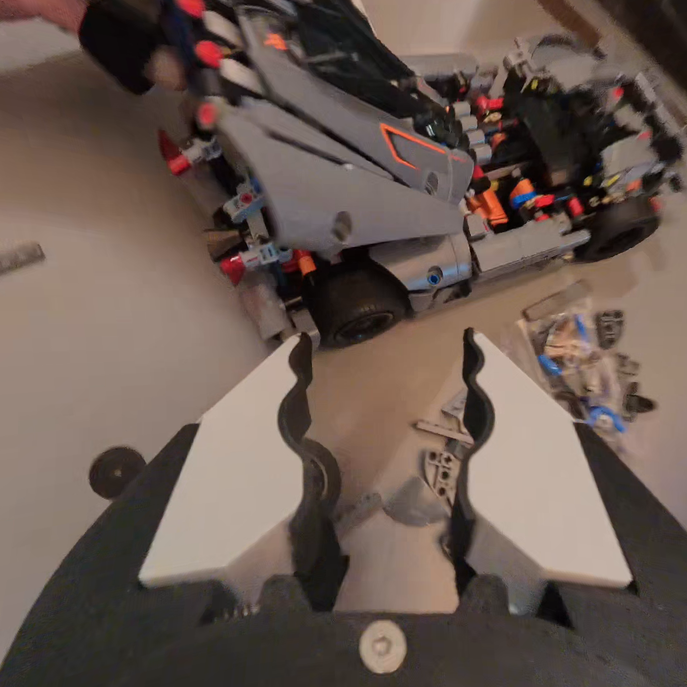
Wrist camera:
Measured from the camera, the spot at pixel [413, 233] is 151mm away.
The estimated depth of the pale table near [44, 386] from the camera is 209mm.
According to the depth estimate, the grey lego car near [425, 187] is 159mm from the camera.
